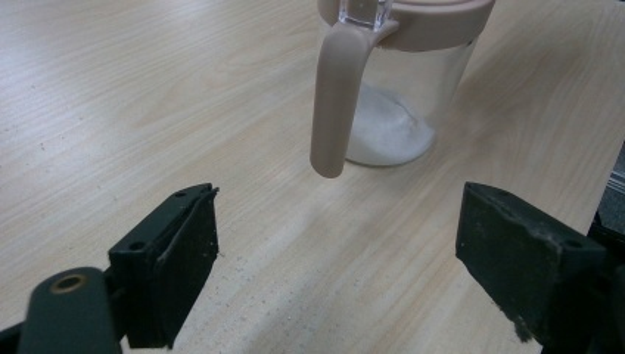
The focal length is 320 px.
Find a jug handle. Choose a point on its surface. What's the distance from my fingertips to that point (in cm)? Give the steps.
Where the fingertips would meet: pixel (339, 198), depth ≈ 11.4 cm
Jug handle: pixel (350, 40), depth ≈ 11.3 cm
Forward = object depth - fingertip depth = 11.3 - 11.4 = -0.1 cm
Right of the fingertips ≈ 0.4 cm
Down from the fingertips ≈ -5.6 cm
Total distance = √(forward² + right² + down²) = √((-0.1)² + 0.4² + (-5.6)²) = 5.6 cm
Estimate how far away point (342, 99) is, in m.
0.12
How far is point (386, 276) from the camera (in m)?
0.15
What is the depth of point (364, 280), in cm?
14.7
